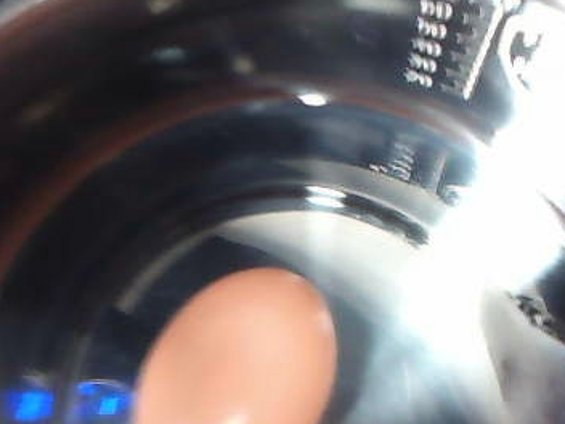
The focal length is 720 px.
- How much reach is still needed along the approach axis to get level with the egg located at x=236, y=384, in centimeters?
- about 1.5 cm
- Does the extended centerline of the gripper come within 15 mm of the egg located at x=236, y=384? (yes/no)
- no
